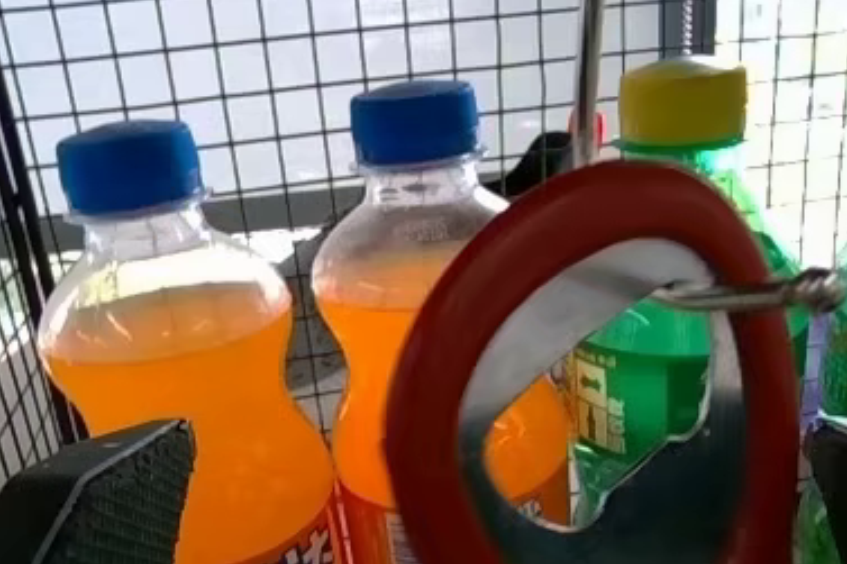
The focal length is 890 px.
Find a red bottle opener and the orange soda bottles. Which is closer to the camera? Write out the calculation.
Red bottle opener: pixel (605, 520), depth ≈ 8.8 cm
Orange soda bottles: pixel (232, 452), depth ≈ 21.3 cm
Comparison: 8.8 < 21.3
Answer: red bottle opener
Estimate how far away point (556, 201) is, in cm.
7.6
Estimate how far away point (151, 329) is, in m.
0.20
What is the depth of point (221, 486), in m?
0.21
